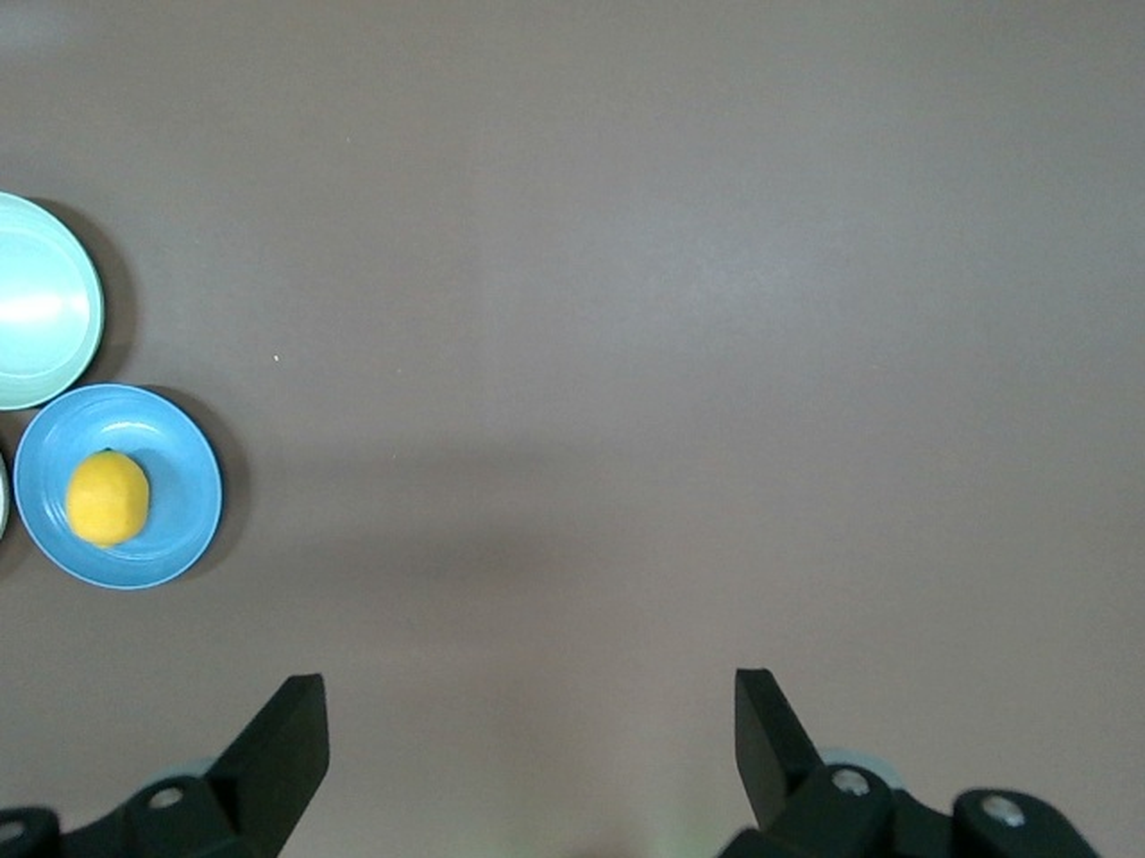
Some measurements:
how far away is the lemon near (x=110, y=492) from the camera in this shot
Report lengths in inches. Roughly 24.1 inches
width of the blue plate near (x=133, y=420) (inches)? Roughly 7.6 inches
